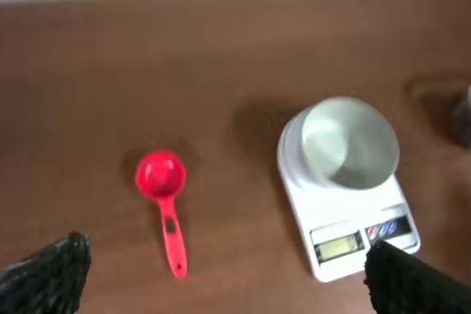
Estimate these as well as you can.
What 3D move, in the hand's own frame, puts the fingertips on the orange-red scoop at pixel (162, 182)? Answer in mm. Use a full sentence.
You'd move 91 mm to the left, 135 mm down and 255 mm forward.
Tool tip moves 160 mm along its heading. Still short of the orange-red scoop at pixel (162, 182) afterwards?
yes
